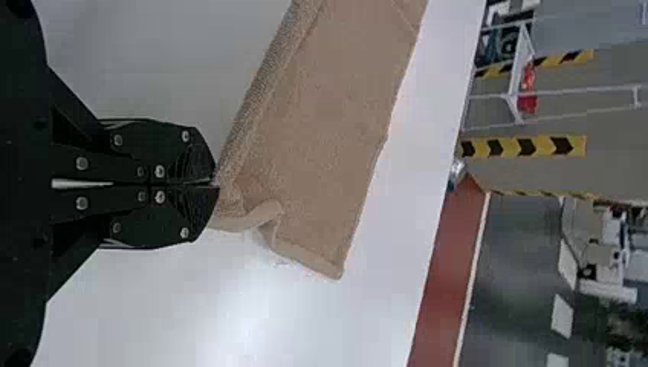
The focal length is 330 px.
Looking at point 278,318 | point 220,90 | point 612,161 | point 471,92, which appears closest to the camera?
point 220,90

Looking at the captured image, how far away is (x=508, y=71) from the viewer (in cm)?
236.7

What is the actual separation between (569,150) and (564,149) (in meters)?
0.025

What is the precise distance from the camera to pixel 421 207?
0.549 m

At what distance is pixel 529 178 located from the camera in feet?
7.892

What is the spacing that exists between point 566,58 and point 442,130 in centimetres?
217.3

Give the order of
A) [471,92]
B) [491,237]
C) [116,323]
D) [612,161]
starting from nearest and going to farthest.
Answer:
[116,323] < [612,161] < [471,92] < [491,237]

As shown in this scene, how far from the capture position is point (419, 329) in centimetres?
219.6

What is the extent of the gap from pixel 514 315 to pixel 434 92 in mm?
4137

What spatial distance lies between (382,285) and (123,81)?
39.8 cm

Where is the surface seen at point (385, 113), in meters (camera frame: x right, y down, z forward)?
(0.079, -0.095, 0.463)

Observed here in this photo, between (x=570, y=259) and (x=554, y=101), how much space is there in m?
5.707

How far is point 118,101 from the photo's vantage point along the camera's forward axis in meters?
0.241

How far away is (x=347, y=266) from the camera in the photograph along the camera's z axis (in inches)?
16.73

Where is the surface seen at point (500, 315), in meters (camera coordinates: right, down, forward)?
(1.788, 1.394, 3.434)

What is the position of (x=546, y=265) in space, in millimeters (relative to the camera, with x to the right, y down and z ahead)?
(3217, 1232, 4870)

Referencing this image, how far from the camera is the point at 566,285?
6113 mm

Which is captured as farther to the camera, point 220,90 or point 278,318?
point 278,318

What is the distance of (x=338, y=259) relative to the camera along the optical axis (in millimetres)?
404

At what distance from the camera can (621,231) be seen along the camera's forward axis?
7.239 metres

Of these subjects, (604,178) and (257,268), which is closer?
(257,268)

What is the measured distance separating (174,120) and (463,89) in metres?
0.556
